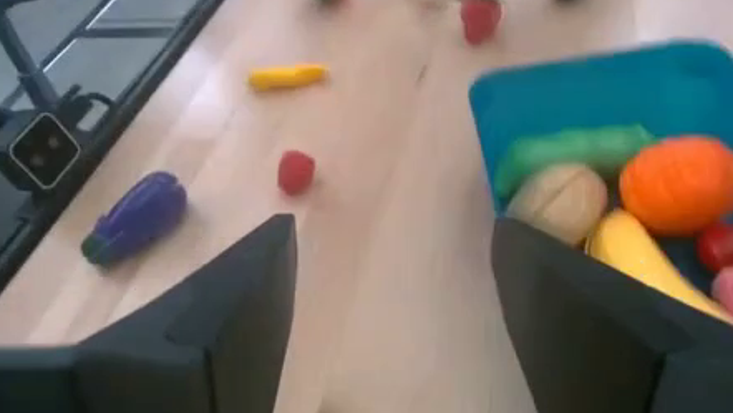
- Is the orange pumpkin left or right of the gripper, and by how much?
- Right 14.6 cm
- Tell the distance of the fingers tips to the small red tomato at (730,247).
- ~22.1 cm
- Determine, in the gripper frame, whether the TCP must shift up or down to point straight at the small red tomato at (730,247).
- Down
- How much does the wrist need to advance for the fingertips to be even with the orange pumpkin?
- ~13.7 cm
